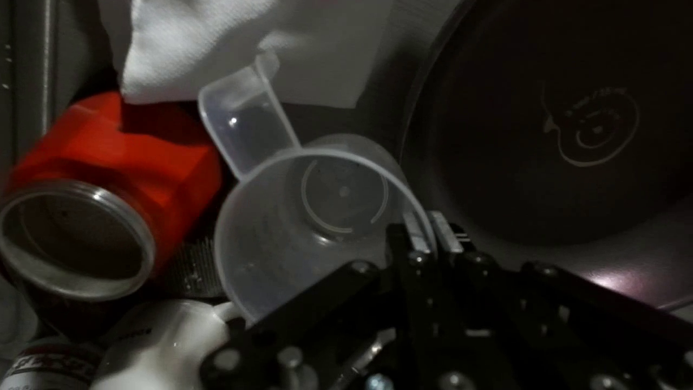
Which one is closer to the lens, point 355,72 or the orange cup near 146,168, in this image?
The orange cup near 146,168.

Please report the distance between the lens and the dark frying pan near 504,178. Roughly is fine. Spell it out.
Thirty-one centimetres.

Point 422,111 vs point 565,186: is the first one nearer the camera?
Yes.

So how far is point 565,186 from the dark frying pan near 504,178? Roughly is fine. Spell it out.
Five centimetres.

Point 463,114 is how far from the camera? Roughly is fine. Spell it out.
Twenty-seven centimetres.

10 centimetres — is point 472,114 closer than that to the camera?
No.

